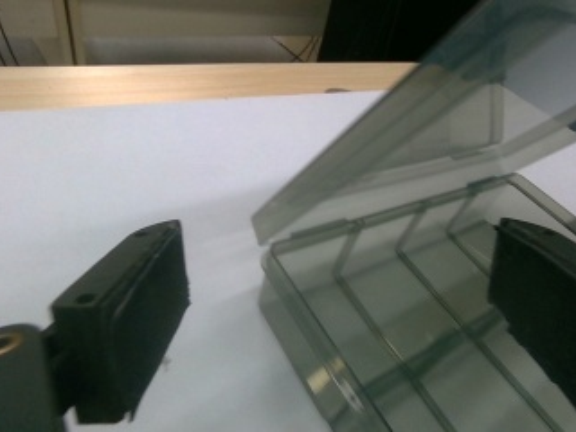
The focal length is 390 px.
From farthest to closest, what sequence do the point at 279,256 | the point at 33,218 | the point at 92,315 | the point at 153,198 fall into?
1. the point at 153,198
2. the point at 33,218
3. the point at 279,256
4. the point at 92,315

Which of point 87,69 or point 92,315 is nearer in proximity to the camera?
point 92,315

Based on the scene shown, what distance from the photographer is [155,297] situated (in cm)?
8.2

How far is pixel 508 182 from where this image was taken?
0.255m

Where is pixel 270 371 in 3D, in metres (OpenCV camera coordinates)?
(-0.007, 0.066, 0.166)

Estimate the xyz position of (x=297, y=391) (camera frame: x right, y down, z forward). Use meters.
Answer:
(0.004, 0.073, 0.162)

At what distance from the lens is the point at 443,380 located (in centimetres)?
17.9

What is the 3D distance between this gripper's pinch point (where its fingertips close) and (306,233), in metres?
0.058

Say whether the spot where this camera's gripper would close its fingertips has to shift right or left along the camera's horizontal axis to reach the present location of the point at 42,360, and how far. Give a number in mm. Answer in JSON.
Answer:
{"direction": "left", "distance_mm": 50}

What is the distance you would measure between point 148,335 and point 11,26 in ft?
4.582

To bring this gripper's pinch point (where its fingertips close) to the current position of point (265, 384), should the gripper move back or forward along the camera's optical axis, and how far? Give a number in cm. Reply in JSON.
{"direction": "forward", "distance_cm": 4.8}

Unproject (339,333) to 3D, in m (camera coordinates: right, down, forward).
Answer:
(0.025, 0.056, 0.185)

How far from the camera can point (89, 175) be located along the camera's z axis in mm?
222

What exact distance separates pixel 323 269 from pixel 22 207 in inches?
6.01

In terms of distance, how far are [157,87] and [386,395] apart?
305 mm

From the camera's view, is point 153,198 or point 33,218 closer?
point 33,218

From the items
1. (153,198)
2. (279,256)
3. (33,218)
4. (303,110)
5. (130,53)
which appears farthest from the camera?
(130,53)

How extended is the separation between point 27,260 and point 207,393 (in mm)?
101

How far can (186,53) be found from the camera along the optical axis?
187.6 centimetres

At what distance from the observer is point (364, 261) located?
0.222 metres

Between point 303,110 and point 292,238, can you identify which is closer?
point 292,238

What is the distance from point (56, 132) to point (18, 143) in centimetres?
2.1

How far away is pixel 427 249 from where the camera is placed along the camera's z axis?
0.243 meters

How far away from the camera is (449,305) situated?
21.4 centimetres

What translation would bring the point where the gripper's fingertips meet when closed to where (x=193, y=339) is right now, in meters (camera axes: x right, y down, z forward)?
(-0.054, 0.045, 0.055)

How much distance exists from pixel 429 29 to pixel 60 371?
129.7 cm

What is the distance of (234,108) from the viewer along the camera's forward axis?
30.8cm
